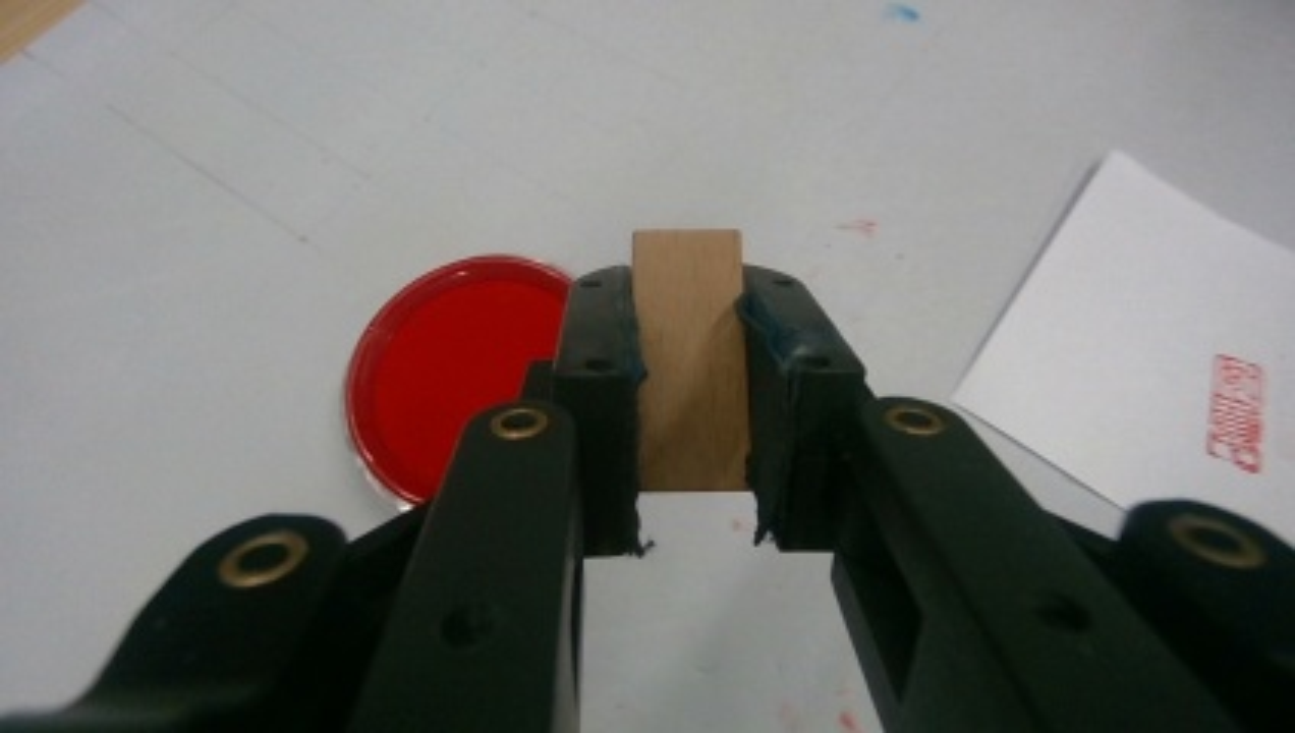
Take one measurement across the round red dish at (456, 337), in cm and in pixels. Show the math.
Physical size ≈ 7.0 cm
Edges: (362, 455), (528, 259)
Size in the image = √((528 - 362)² + (455 - 259)²) = 257 px
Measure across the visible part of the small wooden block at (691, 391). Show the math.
Physical size ≈ 4.1 cm
Edges: (686, 229), (695, 488)
Size in the image = √((695 - 686)² + (488 - 229)²) = 259 px
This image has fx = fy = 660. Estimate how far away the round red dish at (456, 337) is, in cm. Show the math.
Distance = focal length × physical size / size in the image = 660 × 7.0 / 257 = 18.0 cm
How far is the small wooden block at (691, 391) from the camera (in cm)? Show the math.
Distance = focal length × physical size / size in the image = 660 × 4.1 / 259 = 10.4 cm
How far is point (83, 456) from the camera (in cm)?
18.9
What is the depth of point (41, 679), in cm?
16.8
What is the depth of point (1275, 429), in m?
0.182
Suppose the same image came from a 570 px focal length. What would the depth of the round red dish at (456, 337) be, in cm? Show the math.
Distance = focal length × physical size / size in the image = 570 × 7.0 / 257 = 15.5 cm
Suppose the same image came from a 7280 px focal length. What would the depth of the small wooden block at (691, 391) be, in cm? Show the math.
Distance = focal length × physical size / size in the image = 7280 × 4.1 / 259 = 115.2 cm
